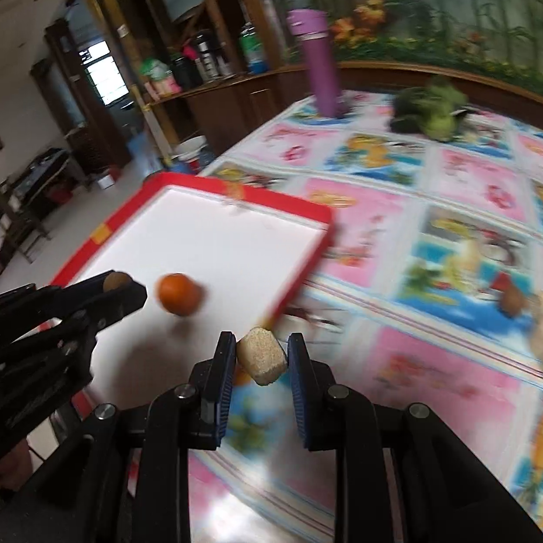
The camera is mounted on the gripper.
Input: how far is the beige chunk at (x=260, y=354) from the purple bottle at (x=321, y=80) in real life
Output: About 463mm
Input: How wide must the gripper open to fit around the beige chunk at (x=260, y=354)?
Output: About 19mm
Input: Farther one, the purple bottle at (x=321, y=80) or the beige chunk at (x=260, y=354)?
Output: The purple bottle
